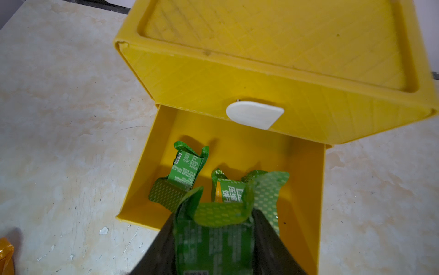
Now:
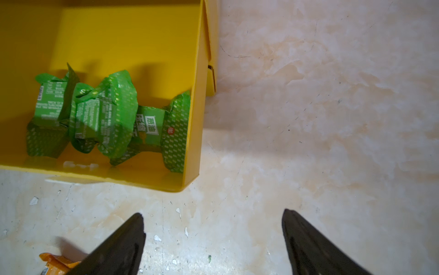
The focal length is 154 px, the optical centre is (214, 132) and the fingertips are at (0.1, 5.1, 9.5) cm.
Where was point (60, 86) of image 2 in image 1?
[195, 160]
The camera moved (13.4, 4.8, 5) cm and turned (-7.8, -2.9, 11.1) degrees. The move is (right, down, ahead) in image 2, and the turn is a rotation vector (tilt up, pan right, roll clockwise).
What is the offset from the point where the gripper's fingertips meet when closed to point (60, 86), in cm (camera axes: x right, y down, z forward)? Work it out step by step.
In image 1: (195, 160)
Lens distortion: small
Corrected for the turn = (195, 160) rotated by (7.8, 2.9, -11.1) degrees = (207, 141)
Shift in x = 207 − 60 = 147 px
Pixels from centre = 207 − 214 = -7 px
Depth = (focal length × move right − pixels from centre × move ahead) ÷ shift = (154 × 13.4 − (-7) × 5) ÷ 147 = (2063.6 − (-35)) ÷ 147 = 2098.6 ÷ 147 = 14.3 cm
Right of the camera ≈ -14.4 cm
Down from the camera ≈ -3.9 cm
From the fingertips = (right, down, depth) − fingertips = (-14.4, -3.9, 14.3) − (0.1, 5.1, 9.5) = (-14.5, -9.0, 4.8) cm
Between the fingers? no
